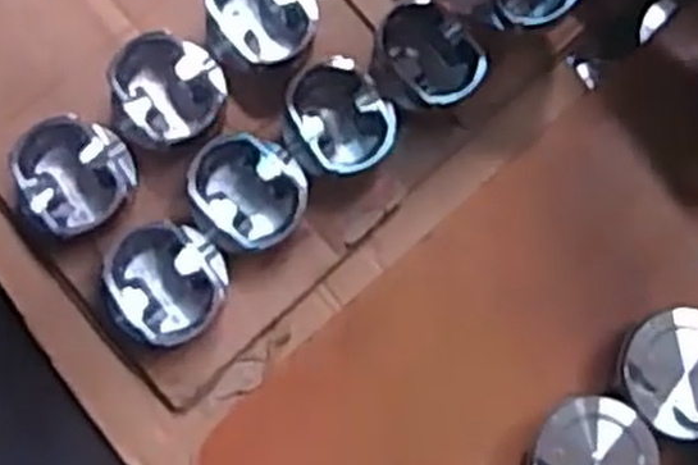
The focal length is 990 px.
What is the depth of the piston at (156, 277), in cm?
63.2
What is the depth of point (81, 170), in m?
0.61
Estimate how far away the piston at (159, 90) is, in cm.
67.0
